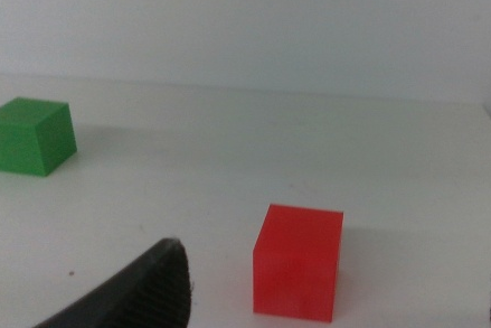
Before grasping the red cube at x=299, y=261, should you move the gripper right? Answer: No
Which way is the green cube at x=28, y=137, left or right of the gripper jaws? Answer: left
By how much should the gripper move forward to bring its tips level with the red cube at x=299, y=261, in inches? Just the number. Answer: 6.1
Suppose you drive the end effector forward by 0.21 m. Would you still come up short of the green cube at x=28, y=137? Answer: Yes
